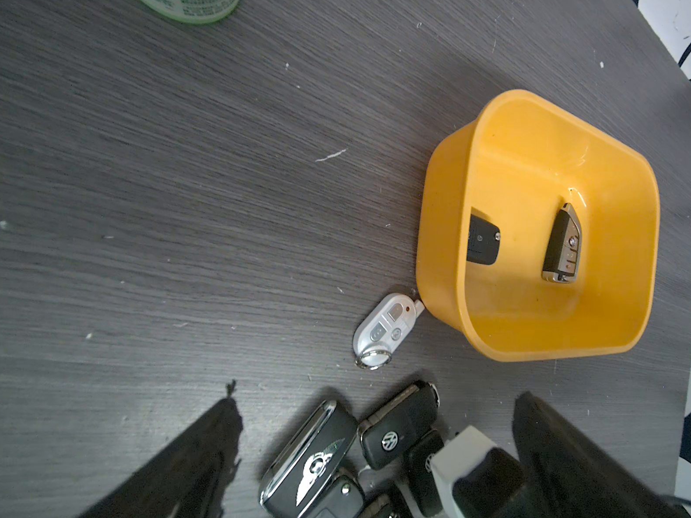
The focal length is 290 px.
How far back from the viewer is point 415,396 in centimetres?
21.7

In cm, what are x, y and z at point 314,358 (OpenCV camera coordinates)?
(-1.9, 6.3, 20.3)

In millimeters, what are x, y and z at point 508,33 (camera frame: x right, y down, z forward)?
(153, -198, 255)

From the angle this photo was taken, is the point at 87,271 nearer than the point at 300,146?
Yes

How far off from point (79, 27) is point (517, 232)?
0.320 meters

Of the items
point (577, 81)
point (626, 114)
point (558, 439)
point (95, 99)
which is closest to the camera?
point (558, 439)

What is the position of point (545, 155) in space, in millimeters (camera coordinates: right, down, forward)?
(180, -87, 245)

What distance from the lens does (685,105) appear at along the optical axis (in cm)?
40.3

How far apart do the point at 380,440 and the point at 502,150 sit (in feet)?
0.777

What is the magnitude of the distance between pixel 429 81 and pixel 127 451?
29.5 cm

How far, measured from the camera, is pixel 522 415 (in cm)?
10.1

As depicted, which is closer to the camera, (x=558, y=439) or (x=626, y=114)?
(x=558, y=439)

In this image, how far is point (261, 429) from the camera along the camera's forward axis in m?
0.192

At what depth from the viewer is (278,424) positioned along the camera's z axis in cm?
19.6

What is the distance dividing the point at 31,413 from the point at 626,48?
2.044ft

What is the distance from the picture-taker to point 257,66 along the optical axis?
0.591ft

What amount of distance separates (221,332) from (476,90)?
0.266 m

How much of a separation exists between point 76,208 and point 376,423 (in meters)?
0.207

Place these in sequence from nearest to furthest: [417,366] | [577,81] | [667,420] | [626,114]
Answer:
[417,366] → [577,81] → [626,114] → [667,420]

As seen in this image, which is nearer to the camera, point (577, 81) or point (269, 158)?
point (269, 158)

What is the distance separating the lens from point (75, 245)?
156 mm

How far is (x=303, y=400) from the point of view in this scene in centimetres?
20.1

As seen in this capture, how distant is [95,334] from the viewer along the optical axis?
161mm
